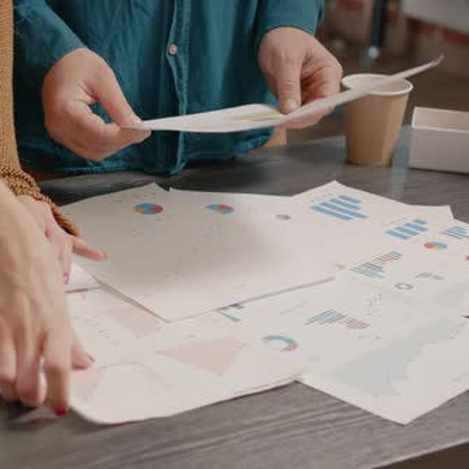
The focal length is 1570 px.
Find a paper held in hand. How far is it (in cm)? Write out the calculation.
Pixel: (267, 112)
Edges: (123, 126), (442, 58)
Size in the image = √((442 − 123)² + (126 − 58)²) = 326 px
True size ≈ 29.2 cm
Depth = focal length × true size / size in the image = 1570 × 29.2 / 326 = 140.6 cm
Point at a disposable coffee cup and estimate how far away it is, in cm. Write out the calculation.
Pixel: (375, 120)
Edges: (366, 165), (383, 75)
Size in the image = √((383 − 366)² + (165 − 75)²) = 92 px
True size ≈ 9.4 cm
Depth = focal length × true size / size in the image = 1570 × 9.4 / 92 = 160.4 cm
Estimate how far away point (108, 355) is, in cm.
117.9
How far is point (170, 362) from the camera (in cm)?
117.2
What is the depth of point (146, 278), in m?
1.309
